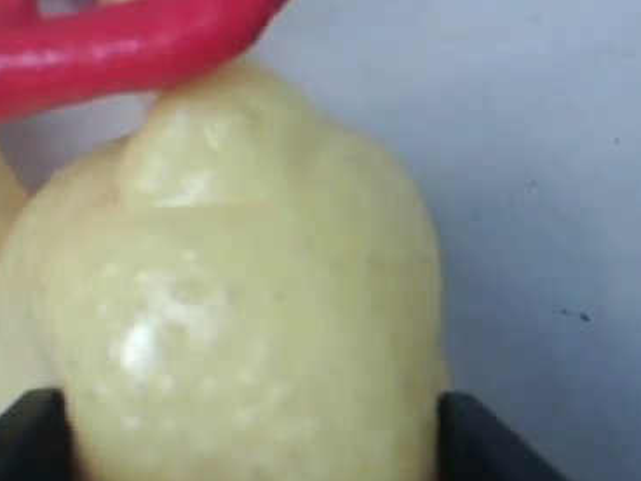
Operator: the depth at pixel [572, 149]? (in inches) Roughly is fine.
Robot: around 9in
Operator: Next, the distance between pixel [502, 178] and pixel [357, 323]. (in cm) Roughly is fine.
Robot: around 12cm
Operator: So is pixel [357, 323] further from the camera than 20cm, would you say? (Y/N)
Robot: N
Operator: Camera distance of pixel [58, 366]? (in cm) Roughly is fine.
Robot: around 11cm
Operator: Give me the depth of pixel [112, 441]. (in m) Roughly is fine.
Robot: around 0.10m
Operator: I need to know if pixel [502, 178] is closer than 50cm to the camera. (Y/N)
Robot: Y
